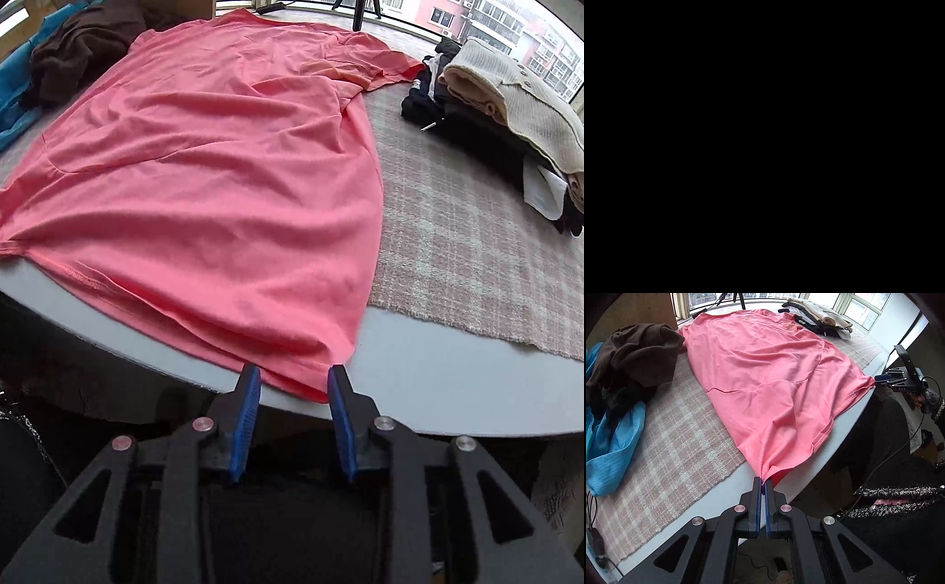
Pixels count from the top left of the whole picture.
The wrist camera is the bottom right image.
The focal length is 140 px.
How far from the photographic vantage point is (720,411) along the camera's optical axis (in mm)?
217

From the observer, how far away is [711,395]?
0.230 metres

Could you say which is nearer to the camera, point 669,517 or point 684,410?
point 669,517

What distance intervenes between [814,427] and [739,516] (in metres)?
0.189

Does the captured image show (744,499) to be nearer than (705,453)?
Yes

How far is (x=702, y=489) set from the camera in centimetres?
19.0

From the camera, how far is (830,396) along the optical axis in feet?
0.807

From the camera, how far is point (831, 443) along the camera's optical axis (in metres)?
0.232

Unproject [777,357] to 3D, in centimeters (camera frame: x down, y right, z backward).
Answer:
(-19.3, 3.2, -26.3)

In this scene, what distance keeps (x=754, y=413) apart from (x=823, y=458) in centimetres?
13.9

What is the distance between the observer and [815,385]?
0.844ft

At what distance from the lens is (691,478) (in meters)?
0.194

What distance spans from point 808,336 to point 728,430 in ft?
1.356

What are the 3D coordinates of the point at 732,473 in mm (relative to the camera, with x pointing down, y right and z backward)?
(44, -46, -201)

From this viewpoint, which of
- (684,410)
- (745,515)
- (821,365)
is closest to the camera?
(745,515)

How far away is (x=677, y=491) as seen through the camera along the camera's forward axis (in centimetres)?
18.4

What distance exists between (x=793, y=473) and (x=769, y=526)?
14.7cm
